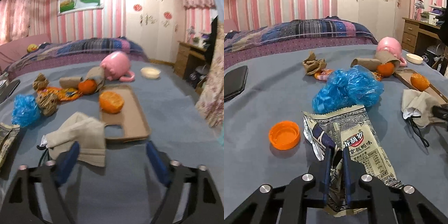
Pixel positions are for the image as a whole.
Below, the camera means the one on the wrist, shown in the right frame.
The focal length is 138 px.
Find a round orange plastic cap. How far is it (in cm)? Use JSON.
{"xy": [284, 135], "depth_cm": 16.7}
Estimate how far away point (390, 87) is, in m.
0.26
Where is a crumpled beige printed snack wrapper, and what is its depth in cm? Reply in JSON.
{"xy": [359, 145], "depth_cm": 12.0}
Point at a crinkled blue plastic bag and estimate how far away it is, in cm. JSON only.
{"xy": [347, 90], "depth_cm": 17.5}
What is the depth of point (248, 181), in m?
0.12
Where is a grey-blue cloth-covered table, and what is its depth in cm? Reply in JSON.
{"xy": [225, 154], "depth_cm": 13.7}
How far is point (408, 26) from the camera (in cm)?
166.7
